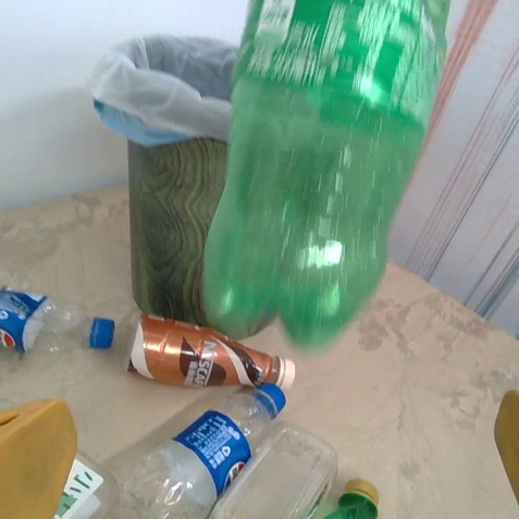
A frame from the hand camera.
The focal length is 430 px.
**Which direction of camera yaw, right or left, would bring the bin at (173,218) closer to the middle of the image?**
Left.

**Suppose the bin at (173,218) gets nudged to the left in the picture; would it end up more centred?**
No.

